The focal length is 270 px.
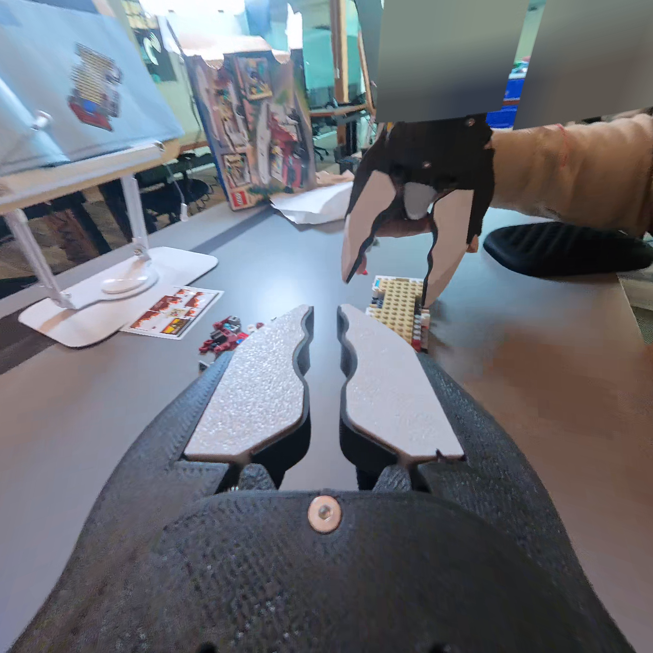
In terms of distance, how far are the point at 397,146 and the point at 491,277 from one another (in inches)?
8.70

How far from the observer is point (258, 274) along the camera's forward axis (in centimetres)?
40.6

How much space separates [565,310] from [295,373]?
338 millimetres

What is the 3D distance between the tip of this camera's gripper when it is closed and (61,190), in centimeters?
31.9

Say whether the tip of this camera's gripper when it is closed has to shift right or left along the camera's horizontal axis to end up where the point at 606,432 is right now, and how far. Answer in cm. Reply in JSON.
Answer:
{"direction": "right", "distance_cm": 19.9}

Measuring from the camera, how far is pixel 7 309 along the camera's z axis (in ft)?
1.261

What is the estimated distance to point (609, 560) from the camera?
0.474ft

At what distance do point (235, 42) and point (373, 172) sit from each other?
2.213 feet

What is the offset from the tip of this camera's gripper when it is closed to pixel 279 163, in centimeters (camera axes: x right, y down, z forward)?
(-10.8, -36.2, 48.1)

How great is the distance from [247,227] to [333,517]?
22.92 inches

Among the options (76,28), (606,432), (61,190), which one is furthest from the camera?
(76,28)

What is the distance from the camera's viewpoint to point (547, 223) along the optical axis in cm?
42.0

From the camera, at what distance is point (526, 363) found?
0.246 m

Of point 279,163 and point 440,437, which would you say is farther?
point 279,163

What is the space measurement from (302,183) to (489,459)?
0.725 m

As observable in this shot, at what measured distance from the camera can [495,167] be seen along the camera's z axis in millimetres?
276

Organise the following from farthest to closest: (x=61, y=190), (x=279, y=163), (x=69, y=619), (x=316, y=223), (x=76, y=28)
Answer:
(x=279, y=163), (x=316, y=223), (x=76, y=28), (x=61, y=190), (x=69, y=619)

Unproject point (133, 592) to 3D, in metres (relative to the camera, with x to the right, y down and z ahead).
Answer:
(-0.029, 0.039, 0.041)

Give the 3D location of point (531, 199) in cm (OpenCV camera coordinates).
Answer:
(22.0, -13.6, 29.4)

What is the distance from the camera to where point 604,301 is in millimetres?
299

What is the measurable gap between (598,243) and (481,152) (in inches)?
11.34

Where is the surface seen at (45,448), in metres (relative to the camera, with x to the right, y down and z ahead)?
(-0.225, 0.097, 0.219)

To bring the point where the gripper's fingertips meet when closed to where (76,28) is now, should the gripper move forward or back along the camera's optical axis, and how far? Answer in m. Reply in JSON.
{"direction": "forward", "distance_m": 0.149}

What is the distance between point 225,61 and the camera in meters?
0.495

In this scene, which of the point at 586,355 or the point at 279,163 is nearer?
the point at 586,355

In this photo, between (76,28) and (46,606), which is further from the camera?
(76,28)

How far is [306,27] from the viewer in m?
4.911
